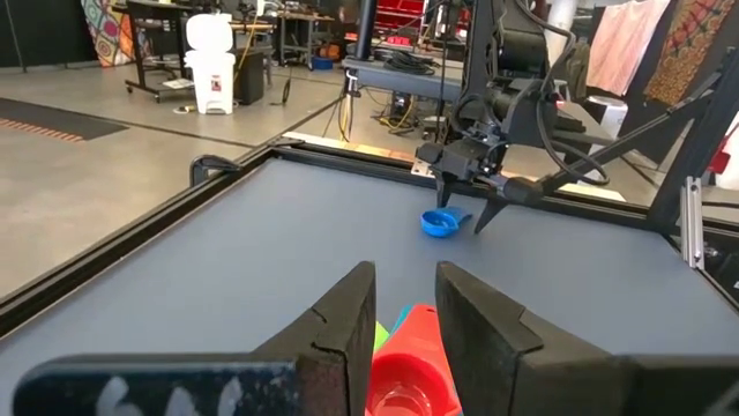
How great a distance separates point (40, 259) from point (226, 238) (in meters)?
1.684

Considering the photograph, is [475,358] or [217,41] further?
[217,41]

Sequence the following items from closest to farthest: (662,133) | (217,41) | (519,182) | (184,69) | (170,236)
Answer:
(170,236)
(519,182)
(662,133)
(217,41)
(184,69)

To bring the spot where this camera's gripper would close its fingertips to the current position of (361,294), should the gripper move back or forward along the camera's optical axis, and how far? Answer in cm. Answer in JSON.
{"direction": "back", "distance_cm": 2.8}

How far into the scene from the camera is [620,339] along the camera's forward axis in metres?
0.386

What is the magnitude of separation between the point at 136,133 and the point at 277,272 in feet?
10.659

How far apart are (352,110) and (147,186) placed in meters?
1.635

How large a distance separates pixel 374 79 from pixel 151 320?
91.7 centimetres

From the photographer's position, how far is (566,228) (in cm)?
59.9

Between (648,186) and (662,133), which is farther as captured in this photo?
(648,186)

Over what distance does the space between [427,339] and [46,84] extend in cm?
528.7

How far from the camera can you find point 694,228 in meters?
0.566

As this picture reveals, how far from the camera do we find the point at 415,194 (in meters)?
0.642

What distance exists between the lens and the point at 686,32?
3.474 m

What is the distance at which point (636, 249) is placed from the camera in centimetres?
56.5

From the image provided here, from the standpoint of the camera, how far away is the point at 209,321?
34.0 centimetres

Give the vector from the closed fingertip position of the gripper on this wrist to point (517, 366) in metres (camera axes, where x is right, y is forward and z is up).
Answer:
(0.013, -0.051, -0.005)

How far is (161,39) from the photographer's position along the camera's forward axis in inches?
158.25

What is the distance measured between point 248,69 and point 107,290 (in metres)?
4.086

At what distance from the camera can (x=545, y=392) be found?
51 mm

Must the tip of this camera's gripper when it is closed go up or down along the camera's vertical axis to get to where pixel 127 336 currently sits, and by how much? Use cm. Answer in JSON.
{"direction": "down", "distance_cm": 8.7}

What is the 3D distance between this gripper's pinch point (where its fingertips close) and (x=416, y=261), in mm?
360

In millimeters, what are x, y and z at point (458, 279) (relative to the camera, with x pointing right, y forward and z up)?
(21, 91, -16)

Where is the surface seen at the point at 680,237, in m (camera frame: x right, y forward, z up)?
(0.484, 0.581, -0.040)

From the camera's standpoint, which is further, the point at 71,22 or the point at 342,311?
the point at 71,22

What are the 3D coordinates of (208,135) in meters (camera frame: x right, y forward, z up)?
(-1.398, 3.170, 0.646)

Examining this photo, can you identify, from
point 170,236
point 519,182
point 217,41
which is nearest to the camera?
point 170,236
